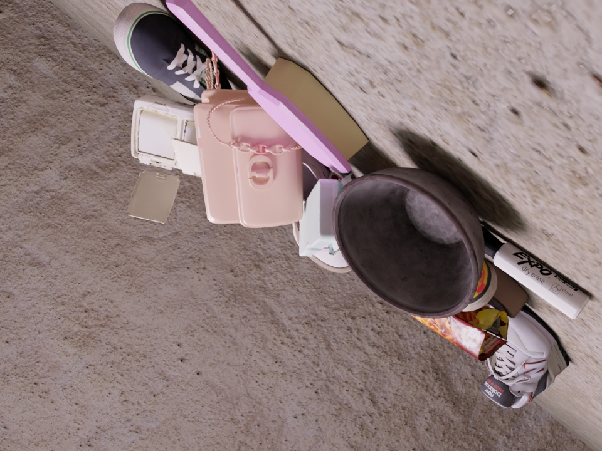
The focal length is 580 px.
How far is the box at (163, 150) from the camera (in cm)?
83.9
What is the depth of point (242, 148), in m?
0.65
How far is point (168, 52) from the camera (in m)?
0.74
